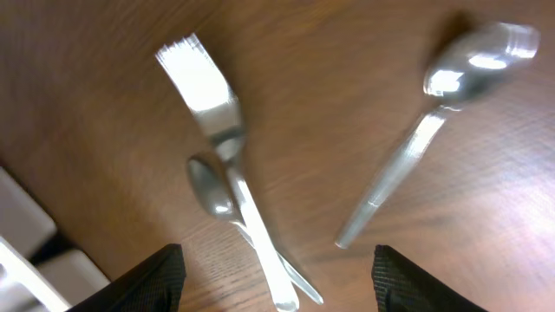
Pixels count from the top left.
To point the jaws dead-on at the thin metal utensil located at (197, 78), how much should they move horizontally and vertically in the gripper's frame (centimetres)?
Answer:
left 4.6 cm, up 4.4 cm
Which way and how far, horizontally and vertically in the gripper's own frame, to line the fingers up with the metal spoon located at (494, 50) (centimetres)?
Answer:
right 10.3 cm, up 6.1 cm
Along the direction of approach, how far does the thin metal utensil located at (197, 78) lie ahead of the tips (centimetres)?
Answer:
9.5 cm
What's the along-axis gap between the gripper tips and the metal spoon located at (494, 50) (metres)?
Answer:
0.069 m
